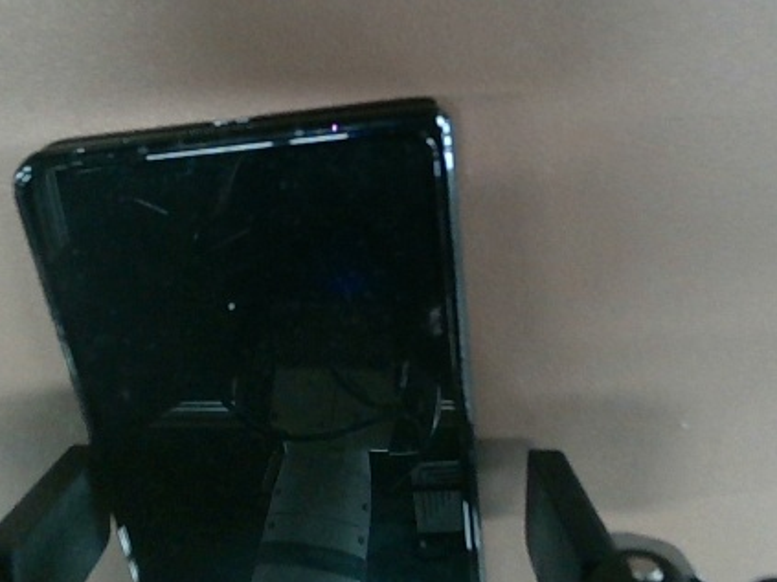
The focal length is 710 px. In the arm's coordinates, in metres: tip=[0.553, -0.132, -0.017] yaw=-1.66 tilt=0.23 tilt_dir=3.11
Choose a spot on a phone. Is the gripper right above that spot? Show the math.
Phone: at (250, 278)
Where the gripper would land: (325, 465)
Offset right in the image ≈ -0.009 m
Offset up in the image ≈ 0.059 m
Image right, in the arm's axes = (cos(yaw), sin(yaw)) = (cos(-1.66), sin(-1.66)) = (-0.089, -0.996)
Image up, in the arm's axes = (-sin(yaw), cos(yaw)) = (0.996, -0.089)
Move = offset right × image right + offset up × image up = -0.009 × (-0.089, -0.996) + 0.059 × (0.996, -0.089) = (0.060, 0.004) m
Goal = tip + move = (0.553, -0.132) + (0.060, 0.004) = (0.613, -0.128) m
Length of the move = √(0.060² + 0.004²) = 0.060 m
Lined up (within 0.02 m)? 0.060 ≥ 0.02, so no
